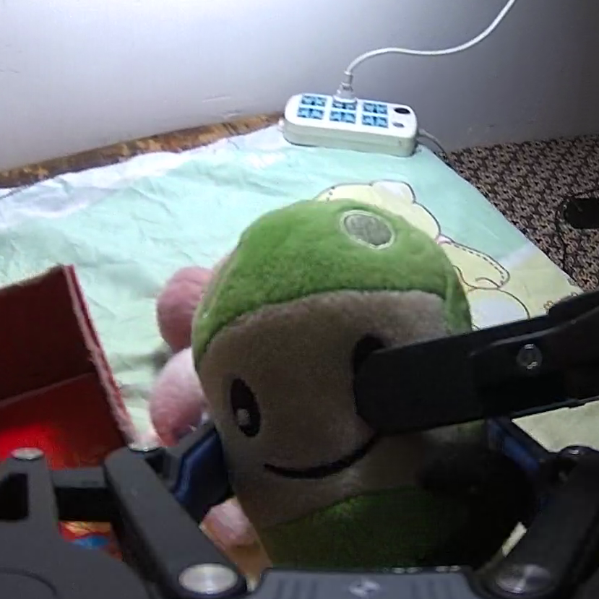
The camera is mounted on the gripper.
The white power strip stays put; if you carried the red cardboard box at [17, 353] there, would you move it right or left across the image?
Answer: Right
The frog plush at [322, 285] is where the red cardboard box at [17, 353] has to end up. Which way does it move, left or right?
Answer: Right
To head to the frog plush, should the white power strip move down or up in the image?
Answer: Down
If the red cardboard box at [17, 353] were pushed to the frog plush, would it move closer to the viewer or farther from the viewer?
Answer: Closer
